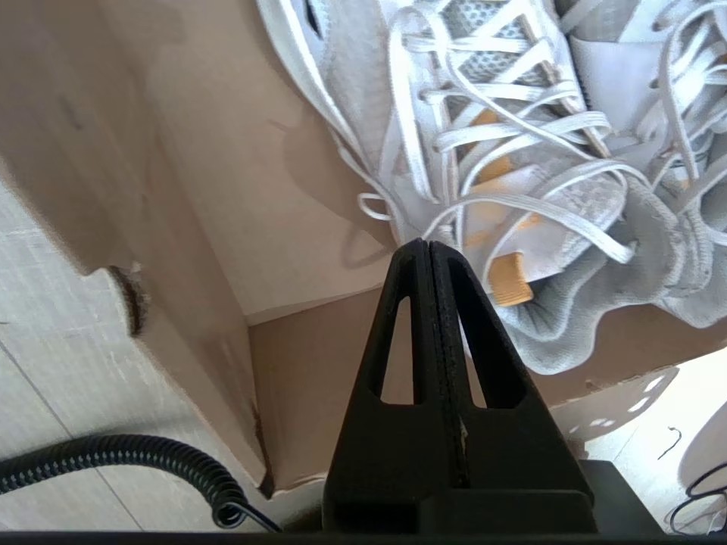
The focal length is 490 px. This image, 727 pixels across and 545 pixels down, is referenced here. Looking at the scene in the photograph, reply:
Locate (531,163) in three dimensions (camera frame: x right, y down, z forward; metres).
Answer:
(0.066, -0.043, 0.188)

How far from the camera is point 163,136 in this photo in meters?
0.25

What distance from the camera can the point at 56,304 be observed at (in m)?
0.31

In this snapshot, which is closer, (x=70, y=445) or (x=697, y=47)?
(x=697, y=47)

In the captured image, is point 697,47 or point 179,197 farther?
point 179,197

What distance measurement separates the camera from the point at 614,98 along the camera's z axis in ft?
0.64

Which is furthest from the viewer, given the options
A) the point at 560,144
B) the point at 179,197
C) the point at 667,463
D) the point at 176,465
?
the point at 667,463

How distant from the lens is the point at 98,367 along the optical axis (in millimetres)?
349

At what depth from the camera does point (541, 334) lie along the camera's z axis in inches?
8.92

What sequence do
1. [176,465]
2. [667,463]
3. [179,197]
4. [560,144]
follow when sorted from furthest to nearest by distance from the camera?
[667,463]
[176,465]
[179,197]
[560,144]

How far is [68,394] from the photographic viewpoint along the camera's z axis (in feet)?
1.17

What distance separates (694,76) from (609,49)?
37 millimetres

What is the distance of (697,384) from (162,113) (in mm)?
659

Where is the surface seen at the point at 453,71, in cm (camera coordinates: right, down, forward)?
(3.4, -7.4, 17.9)

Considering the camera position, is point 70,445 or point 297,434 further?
point 70,445

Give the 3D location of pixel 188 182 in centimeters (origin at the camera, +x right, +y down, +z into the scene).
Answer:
(-9.5, -4.9, 27.2)

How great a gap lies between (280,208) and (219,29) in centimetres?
10.2

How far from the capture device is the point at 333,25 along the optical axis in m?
0.19

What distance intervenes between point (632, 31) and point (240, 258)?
0.781ft

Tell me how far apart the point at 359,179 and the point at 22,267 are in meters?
0.20

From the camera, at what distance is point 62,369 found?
341mm

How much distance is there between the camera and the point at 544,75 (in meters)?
0.18

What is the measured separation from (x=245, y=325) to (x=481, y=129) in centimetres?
21.5
